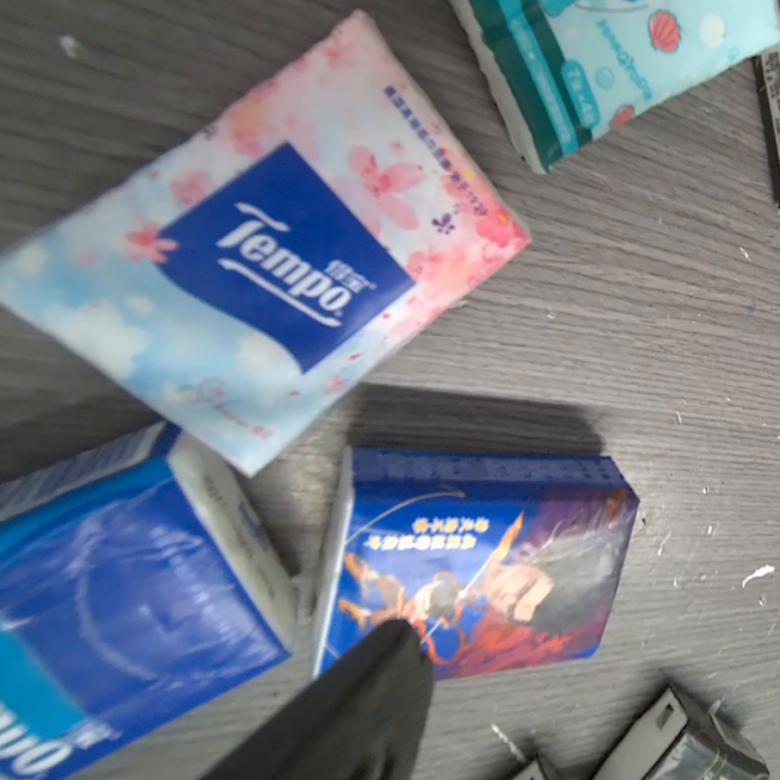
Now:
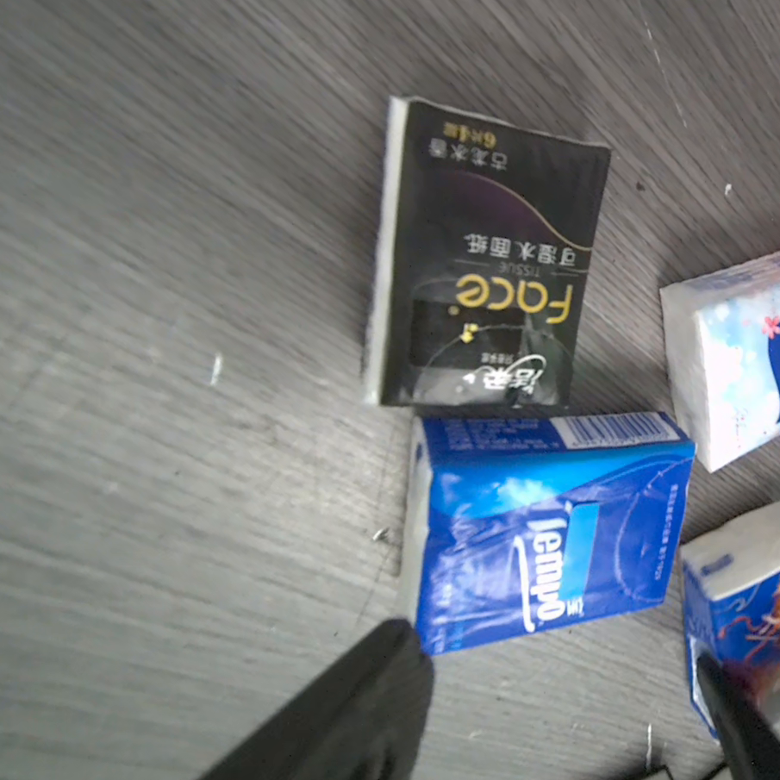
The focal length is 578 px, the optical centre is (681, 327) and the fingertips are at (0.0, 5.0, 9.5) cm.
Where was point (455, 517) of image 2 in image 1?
out of view
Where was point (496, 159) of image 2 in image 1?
out of view
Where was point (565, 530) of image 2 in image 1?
out of view
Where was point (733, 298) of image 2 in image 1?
[49, 226]
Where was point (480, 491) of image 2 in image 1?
out of view
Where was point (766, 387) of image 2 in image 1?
[223, 335]
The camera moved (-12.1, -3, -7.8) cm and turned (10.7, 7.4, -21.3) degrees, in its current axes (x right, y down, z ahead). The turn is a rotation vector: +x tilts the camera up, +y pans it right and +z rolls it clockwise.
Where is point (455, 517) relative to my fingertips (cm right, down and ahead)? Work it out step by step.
Same point in image 1: out of view, so can't triangulate
Depth by eye ≈ 13.7 cm
Right of the camera ≈ -5.4 cm
Down from the camera ≈ 4.2 cm
Offset = (right, down, depth) − fingertips = (-5.4, 4.2, 13.7) − (0.0, 5.0, 9.5) = (-5.4, -0.8, 4.2) cm
Between the fingers? no
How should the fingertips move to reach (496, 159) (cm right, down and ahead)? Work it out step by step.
Same point in image 1: out of view, so can't triangulate
Depth by eye ≈ 12.4 cm
Right of the camera ≈ -4.0 cm
Down from the camera ≈ -3.4 cm
Offset = (right, down, depth) − fingertips = (-4.0, -3.4, 12.4) − (0.0, 5.0, 9.5) = (-4.0, -8.4, 2.9) cm
Between the fingers? no
